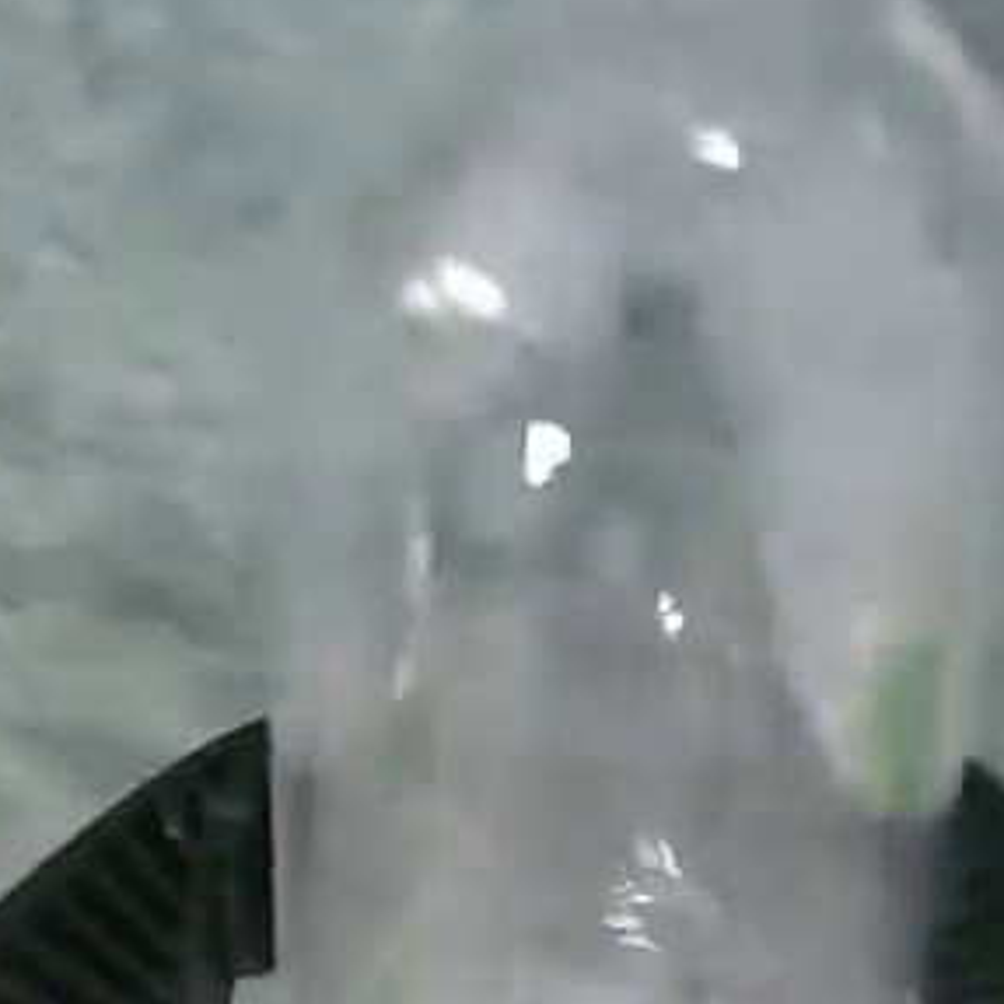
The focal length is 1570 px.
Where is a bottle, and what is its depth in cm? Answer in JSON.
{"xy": [641, 515], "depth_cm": 11.2}
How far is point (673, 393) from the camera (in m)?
0.114
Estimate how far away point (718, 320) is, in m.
0.111
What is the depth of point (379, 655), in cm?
11.8
